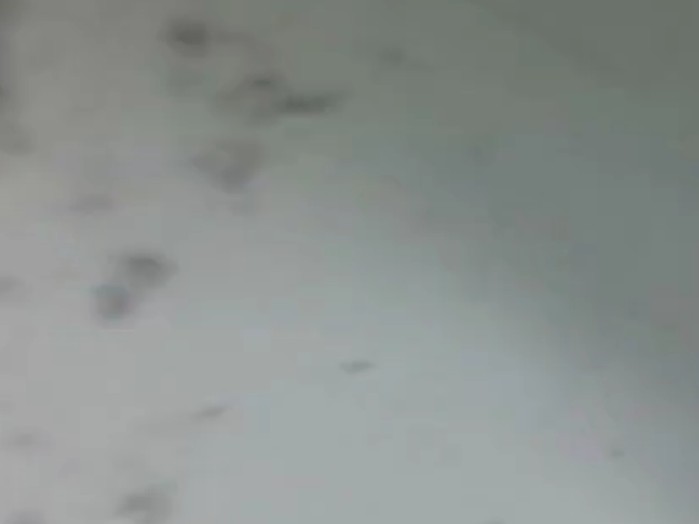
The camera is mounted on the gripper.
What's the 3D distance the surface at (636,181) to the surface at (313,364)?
3.2 cm
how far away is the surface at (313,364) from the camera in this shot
Maybe 13.4 cm.
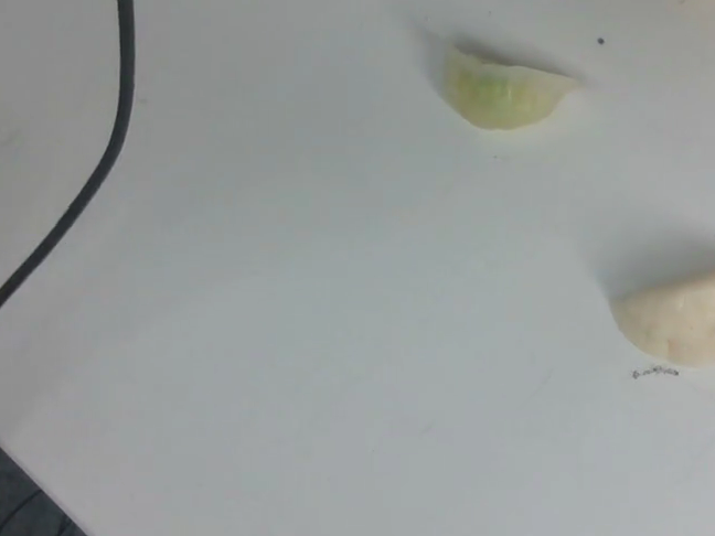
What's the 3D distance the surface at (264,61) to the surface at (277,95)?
1.9 cm
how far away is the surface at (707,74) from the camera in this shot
Maybe 38.2 cm.
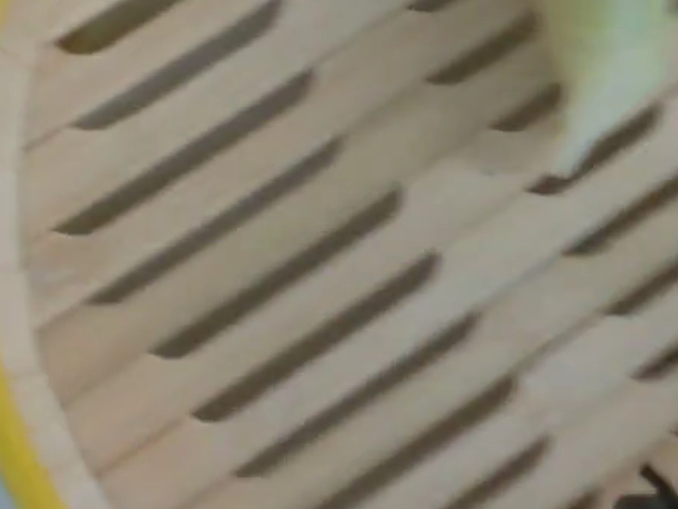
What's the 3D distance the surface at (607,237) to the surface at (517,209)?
1.8 cm
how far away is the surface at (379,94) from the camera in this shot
Maybe 24.5 cm.
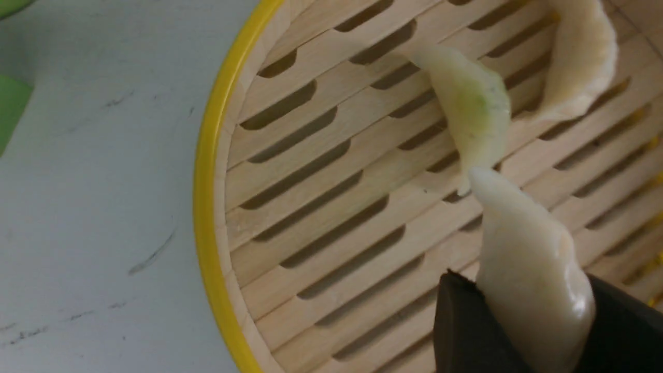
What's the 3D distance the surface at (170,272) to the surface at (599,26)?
20.5 cm
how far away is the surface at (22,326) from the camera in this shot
Maybe 19.8 cm.
